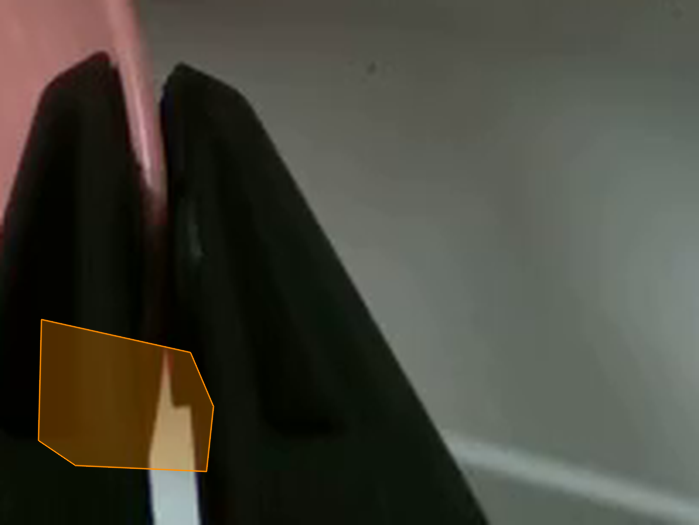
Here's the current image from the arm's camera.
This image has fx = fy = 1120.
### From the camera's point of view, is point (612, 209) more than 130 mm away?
Yes

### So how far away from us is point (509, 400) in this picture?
213 mm

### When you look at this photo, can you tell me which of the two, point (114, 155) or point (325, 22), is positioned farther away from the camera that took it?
Point (325, 22)

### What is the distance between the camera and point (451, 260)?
220 mm

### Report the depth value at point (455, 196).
223 mm

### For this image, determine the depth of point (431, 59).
232 mm

